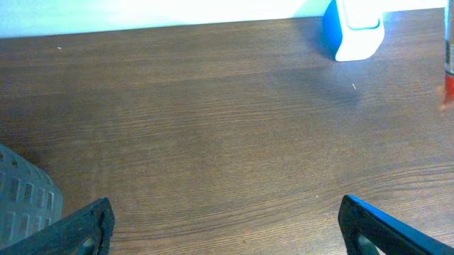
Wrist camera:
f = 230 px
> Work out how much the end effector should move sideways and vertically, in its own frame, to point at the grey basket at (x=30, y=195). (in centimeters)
Move 22 centimeters left and 11 centimeters down.
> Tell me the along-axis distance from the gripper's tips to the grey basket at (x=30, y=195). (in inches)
Roughly 5 inches.
